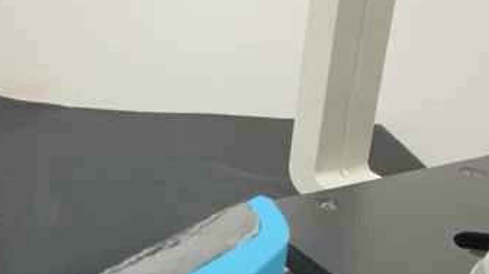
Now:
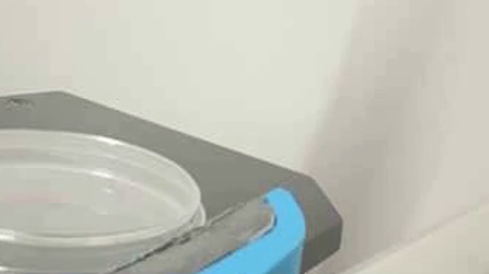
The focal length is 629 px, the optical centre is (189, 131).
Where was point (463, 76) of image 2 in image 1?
out of view
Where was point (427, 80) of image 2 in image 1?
out of view
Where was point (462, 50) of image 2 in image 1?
out of view
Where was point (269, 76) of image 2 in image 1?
out of view
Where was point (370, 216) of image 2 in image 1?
out of view
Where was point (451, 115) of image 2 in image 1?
out of view
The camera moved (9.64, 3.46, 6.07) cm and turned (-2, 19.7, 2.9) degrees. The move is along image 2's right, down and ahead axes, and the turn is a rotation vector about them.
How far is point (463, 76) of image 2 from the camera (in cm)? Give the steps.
Match in image 1: out of view, so can't triangulate
Depth ≈ 32.7 cm
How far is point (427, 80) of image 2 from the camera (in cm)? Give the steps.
Match in image 1: out of view, so can't triangulate
Depth ≈ 33.9 cm
